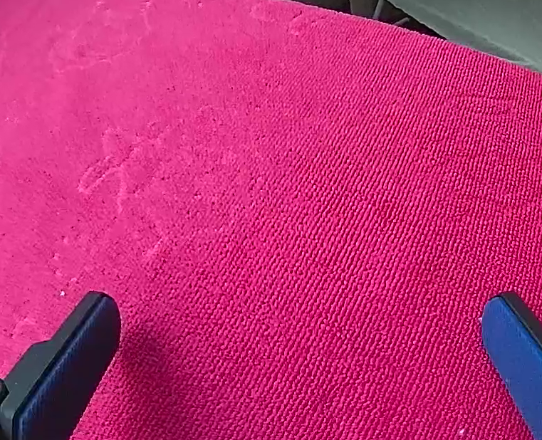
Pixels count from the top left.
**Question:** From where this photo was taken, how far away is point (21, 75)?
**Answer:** 19.1 cm.

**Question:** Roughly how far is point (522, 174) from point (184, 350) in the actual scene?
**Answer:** 11.4 cm.

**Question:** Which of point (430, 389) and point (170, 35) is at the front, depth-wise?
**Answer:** Point (430, 389).

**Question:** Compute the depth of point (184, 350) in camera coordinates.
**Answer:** 11.0 cm.

